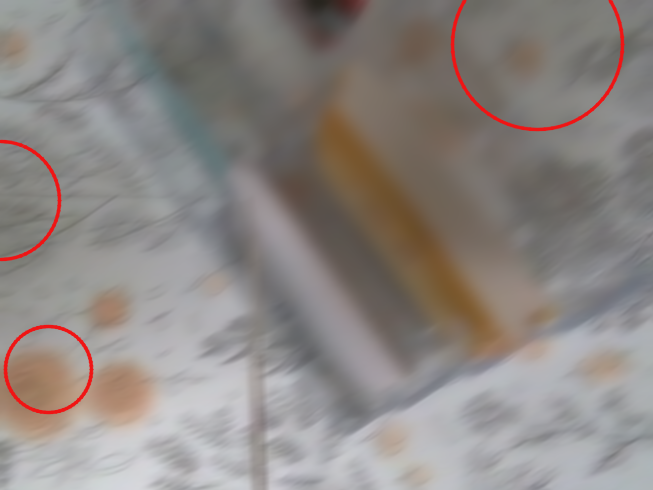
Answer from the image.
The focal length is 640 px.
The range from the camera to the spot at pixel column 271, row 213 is 20 centimeters.
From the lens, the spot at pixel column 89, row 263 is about 28 centimeters away.
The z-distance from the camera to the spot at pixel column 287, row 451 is 27 centimeters.
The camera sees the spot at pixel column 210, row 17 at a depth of 29 centimeters.
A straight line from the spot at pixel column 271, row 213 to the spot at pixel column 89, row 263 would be 12 centimeters long.
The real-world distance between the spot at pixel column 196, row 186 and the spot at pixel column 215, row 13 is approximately 8 centimeters.
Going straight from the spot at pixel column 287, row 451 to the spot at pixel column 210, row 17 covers 19 centimeters.
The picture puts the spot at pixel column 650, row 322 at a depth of 27 centimeters.
